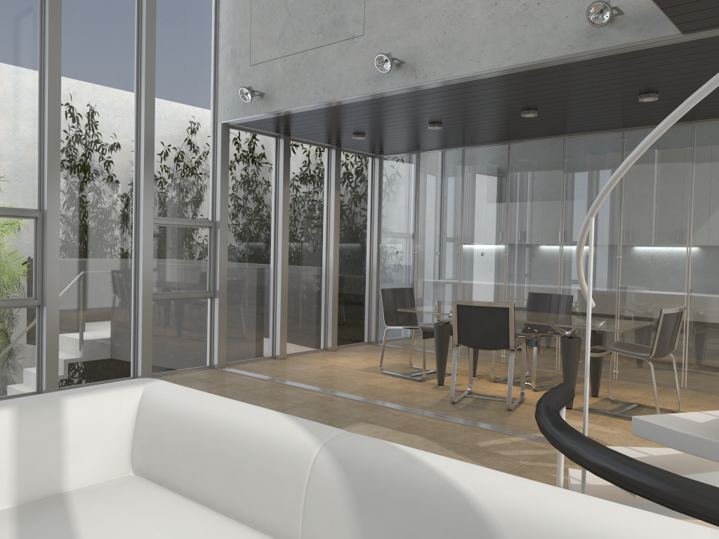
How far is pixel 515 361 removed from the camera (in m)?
7.50

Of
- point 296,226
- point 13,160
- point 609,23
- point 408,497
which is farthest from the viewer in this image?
point 296,226

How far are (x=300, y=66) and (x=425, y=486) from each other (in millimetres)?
4991

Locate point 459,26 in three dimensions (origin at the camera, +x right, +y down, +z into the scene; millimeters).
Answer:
(774, -1881, 4815)

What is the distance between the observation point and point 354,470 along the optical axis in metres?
1.88

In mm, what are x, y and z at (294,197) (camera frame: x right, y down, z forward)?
(-810, -898, 7765)

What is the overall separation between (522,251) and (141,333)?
4.38 m

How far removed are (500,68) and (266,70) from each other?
8.68 ft

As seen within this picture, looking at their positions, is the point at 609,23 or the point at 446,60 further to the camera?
the point at 446,60

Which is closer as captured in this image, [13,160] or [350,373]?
[13,160]

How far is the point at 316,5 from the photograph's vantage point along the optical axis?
5808 mm

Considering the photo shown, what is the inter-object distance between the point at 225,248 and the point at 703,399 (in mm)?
5035

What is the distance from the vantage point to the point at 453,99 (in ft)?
18.2

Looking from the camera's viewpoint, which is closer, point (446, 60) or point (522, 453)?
point (522, 453)

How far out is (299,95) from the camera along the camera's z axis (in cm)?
596

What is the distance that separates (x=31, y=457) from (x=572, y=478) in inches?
83.7

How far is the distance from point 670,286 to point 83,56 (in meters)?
6.15

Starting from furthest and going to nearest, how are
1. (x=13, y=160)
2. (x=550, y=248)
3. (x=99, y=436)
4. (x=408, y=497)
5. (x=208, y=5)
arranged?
(x=550, y=248), (x=208, y=5), (x=13, y=160), (x=99, y=436), (x=408, y=497)

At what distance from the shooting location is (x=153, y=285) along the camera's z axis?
6317 millimetres

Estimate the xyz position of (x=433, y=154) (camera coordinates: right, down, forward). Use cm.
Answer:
(98, -152, 825)

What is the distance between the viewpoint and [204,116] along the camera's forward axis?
671cm

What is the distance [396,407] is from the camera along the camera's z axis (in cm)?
528

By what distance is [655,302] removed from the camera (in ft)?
21.3
